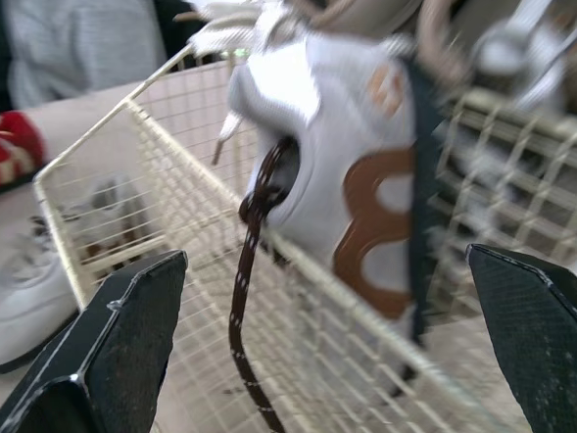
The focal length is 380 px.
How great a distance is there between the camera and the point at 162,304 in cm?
8.4

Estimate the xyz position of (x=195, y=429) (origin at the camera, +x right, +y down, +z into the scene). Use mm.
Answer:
(-50, 115, 204)

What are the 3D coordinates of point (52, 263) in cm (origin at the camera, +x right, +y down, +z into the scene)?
(-15.2, 3.0, 24.5)

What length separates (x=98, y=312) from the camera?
65mm

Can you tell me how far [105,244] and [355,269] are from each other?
0.680 feet

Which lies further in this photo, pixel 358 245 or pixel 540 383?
pixel 358 245

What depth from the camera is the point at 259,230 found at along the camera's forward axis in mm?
122

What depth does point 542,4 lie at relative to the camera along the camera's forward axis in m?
0.101

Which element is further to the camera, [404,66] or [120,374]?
[404,66]

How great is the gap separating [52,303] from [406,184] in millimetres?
228

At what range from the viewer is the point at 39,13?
66.4 centimetres

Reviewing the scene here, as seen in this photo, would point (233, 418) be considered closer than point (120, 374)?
No

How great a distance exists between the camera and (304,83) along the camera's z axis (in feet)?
0.367

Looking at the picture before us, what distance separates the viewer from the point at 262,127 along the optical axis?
0.126 metres

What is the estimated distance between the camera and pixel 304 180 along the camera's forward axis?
0.367ft

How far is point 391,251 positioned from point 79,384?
9.8cm

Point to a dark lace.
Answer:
(239, 304)
